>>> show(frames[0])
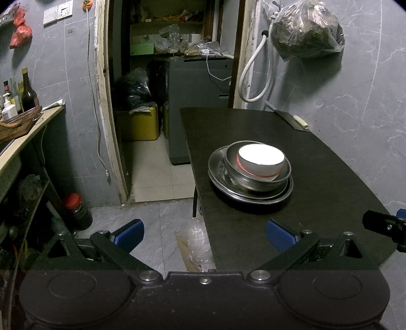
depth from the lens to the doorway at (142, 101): 64.7 inches
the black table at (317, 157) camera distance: 19.7 inches
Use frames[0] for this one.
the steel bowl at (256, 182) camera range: 12.1 inches
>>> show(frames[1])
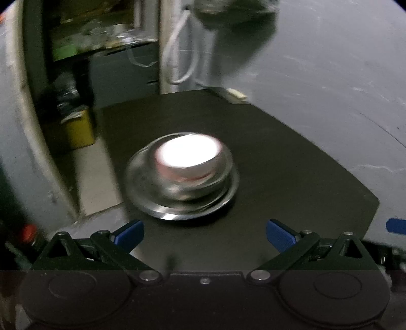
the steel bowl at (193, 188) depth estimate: 9.8 inches
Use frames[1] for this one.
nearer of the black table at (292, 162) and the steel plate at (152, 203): The steel plate
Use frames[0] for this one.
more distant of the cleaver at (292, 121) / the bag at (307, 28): The cleaver
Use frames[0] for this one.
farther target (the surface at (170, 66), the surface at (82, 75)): The surface at (170, 66)
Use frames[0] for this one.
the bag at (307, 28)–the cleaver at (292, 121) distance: 15.4 inches
